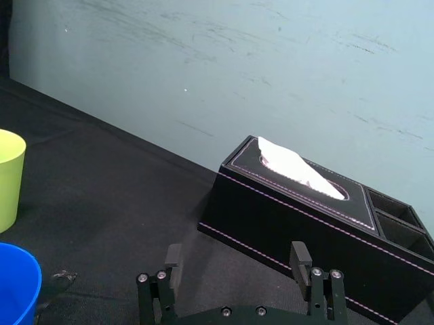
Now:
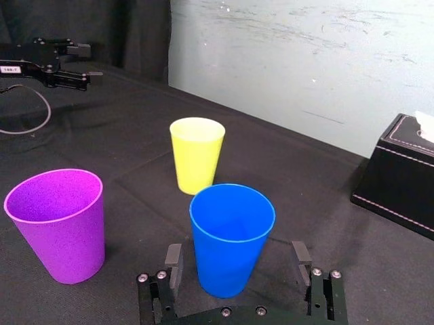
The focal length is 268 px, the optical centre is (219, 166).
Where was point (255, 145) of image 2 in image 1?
[101, 161]
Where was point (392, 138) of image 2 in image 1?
[234, 165]
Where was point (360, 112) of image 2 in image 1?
[227, 126]
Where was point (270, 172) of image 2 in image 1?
[110, 197]
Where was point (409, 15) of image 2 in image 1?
[266, 41]
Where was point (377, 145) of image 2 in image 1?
[219, 172]
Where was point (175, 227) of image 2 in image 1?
out of view
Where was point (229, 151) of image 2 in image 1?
[62, 169]
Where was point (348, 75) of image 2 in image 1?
[217, 89]
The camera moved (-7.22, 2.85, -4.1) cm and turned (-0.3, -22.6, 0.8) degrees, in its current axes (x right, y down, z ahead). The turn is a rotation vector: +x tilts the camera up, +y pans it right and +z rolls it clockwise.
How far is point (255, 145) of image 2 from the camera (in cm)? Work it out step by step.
In image 1: (101, 161)
Lens distortion: small
Corrected for the turn = (101, 161) rotated by (0.3, 22.6, -0.8) degrees = (213, 161)
Shift in x = 213 - 255 = -42 px
Pixels from centre = 213 - 219 = -6 px
Depth = (focal length * move right - pixels from centre * move ahead) / shift = (268 * (-7.22) - (-6) * (-4.1)) / (-42) = (-1934.96 - 24.6) / (-42) = -1959.56 / (-42) = 46.7 cm
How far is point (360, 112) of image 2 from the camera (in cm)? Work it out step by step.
In image 1: (227, 126)
Lens distortion: small
Corrected for the turn = (227, 126) rotated by (0.3, 22.6, -0.8) degrees = (339, 120)
Shift in x = 339 - 360 = -21 px
Pixels from centre = 339 - 219 = 120 px
Depth = (focal length * move right - pixels from centre * move ahead) / shift = (268 * (-7.22) - 120 * (-4.1)) / (-21) = (-1934.96 - (-492)) / (-21) = -1442.96 / (-21) = 68.7 cm
